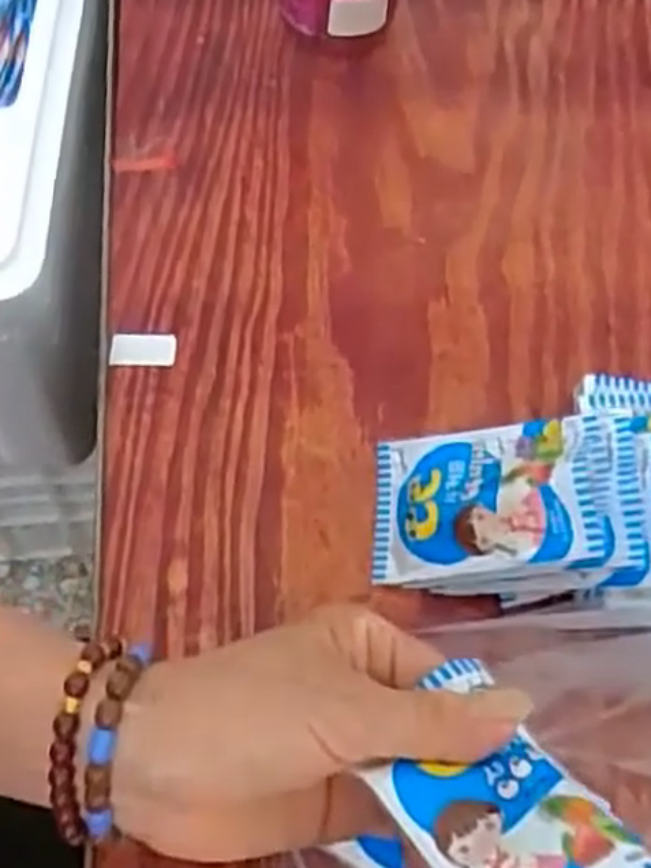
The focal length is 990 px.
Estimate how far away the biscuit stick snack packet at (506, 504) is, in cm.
42.0
